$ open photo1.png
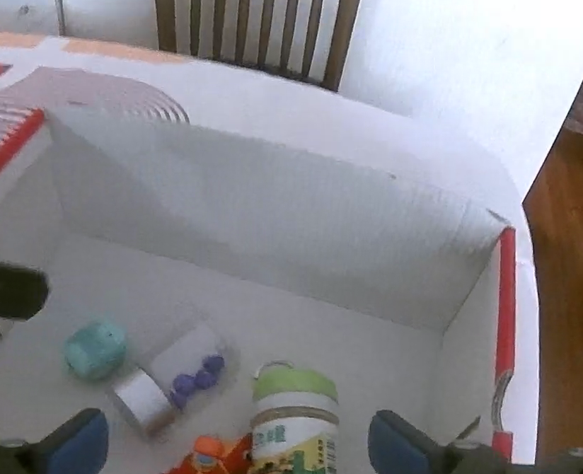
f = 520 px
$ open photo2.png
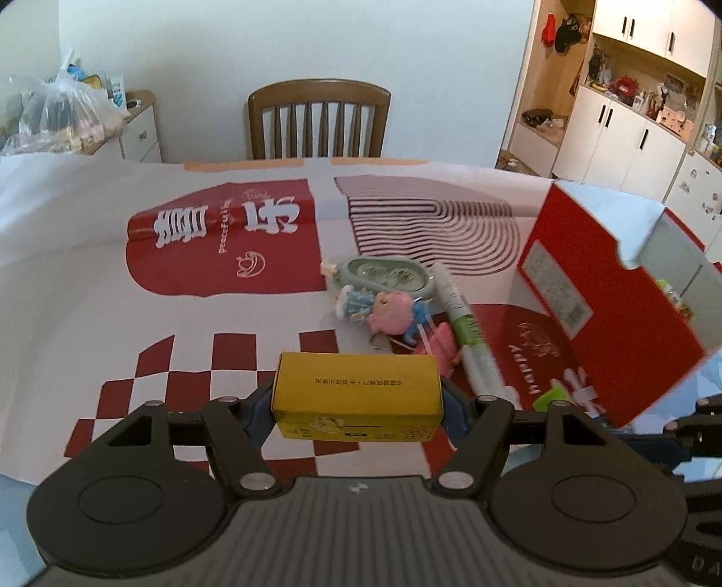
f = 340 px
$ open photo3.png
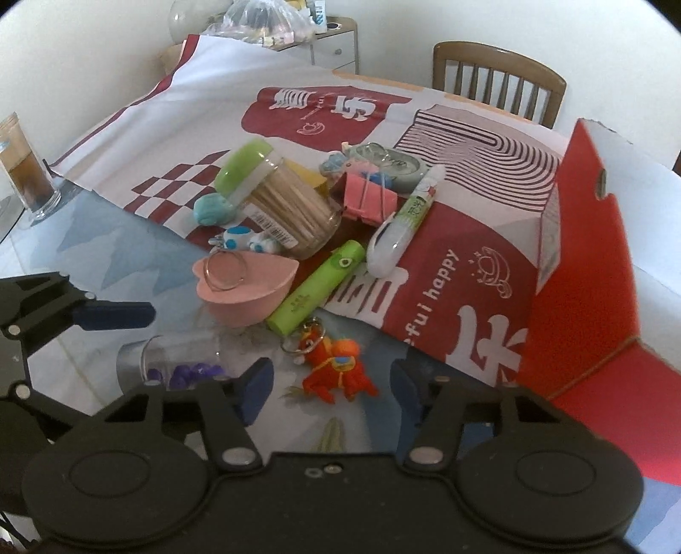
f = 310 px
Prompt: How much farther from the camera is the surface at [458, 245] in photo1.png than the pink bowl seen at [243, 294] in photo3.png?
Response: 0.094 m

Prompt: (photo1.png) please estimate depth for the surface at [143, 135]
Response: 0.286 m

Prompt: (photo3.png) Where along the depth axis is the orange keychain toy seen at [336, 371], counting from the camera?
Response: 0.164 m

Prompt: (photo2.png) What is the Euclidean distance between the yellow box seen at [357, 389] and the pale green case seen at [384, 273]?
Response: 0.171 m

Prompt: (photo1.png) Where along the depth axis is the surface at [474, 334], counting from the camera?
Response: 0.259 m

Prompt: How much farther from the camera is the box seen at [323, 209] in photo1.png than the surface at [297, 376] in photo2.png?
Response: 0.159 m

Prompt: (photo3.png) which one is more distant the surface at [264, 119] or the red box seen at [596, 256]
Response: The surface at [264, 119]

